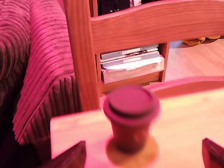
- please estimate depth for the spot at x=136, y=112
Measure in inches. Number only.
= 5.8
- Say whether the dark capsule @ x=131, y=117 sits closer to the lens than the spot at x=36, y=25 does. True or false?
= true
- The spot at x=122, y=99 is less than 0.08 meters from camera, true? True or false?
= false
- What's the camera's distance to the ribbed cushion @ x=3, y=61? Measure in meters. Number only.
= 0.520
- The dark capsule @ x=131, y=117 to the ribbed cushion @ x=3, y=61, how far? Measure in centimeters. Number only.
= 43.8
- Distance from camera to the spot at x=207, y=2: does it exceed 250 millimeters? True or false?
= true
